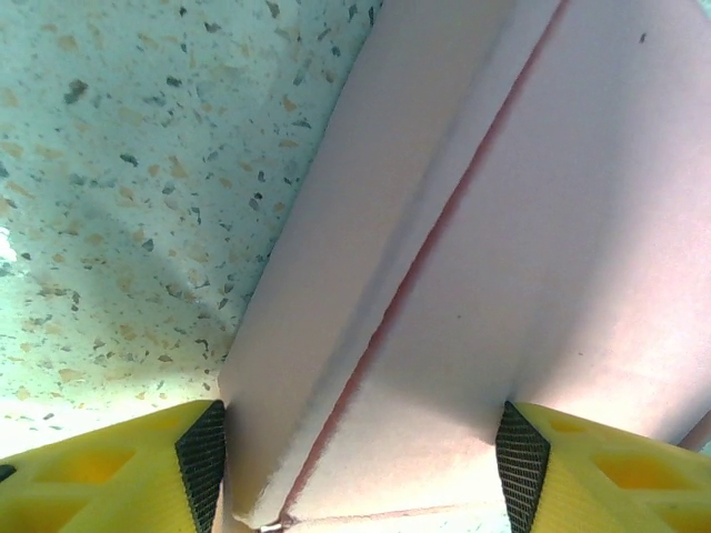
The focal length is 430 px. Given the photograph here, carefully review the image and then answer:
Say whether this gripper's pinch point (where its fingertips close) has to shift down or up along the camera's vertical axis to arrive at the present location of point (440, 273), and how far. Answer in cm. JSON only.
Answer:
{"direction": "up", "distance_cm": 3.3}

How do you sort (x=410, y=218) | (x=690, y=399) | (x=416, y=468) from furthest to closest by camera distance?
1. (x=690, y=399)
2. (x=416, y=468)
3. (x=410, y=218)

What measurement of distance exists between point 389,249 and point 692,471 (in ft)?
0.179

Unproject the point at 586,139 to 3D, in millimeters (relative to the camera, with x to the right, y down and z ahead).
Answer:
(38, -21, 70)

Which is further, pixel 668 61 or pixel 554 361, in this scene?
pixel 554 361

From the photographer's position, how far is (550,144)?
0.068 m

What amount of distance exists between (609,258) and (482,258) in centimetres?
3.1

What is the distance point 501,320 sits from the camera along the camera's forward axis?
79 mm

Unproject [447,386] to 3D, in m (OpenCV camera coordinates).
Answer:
(0.017, 0.022, 0.080)

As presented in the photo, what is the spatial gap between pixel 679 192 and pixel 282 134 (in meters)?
0.079

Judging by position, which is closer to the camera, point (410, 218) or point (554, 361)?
point (410, 218)

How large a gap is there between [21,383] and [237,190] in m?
0.059

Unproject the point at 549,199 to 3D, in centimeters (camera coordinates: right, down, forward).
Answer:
(3.2, -1.1, 7.2)

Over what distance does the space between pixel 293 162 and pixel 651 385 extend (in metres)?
0.110

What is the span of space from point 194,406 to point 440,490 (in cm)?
5.7

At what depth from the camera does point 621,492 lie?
0.187 feet

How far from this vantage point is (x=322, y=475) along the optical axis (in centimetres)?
7.8

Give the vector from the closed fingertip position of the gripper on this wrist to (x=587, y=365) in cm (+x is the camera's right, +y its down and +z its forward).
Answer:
(5.1, -1.2, 0.4)

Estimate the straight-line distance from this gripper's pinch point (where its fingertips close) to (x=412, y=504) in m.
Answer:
0.022

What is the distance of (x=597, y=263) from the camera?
0.083m

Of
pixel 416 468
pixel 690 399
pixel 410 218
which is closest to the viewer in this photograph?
pixel 410 218

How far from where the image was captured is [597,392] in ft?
0.343

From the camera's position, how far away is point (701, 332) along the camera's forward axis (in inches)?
4.47

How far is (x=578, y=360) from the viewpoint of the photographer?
0.094 metres

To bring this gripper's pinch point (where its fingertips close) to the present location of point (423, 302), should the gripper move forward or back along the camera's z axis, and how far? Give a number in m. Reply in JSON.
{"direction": "back", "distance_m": 0.023}

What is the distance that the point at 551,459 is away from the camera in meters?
0.069
